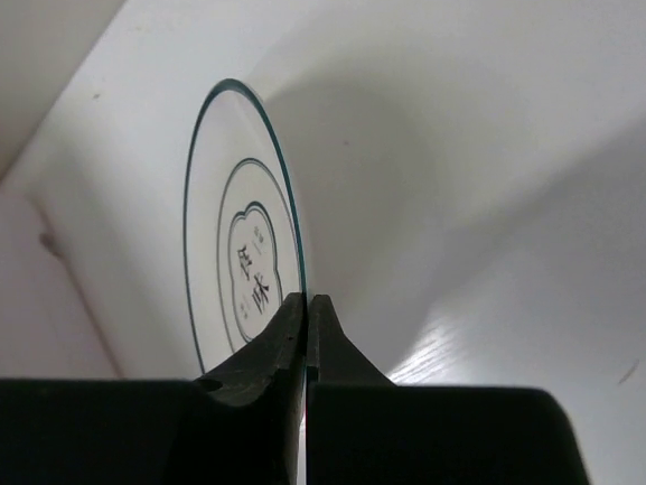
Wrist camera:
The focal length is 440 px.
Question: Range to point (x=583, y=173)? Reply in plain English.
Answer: 18.6 cm, roughly.

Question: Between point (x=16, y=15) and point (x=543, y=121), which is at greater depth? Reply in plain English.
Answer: Point (x=16, y=15) is the farther one.

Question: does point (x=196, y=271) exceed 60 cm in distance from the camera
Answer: no

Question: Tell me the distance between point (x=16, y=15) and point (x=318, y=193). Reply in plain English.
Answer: About 24.7 cm, straight-line.

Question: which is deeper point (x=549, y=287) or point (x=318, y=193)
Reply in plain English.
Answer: Point (x=318, y=193) is the farther one.

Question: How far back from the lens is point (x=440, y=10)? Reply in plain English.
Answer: Roughly 21.8 cm from the viewpoint.

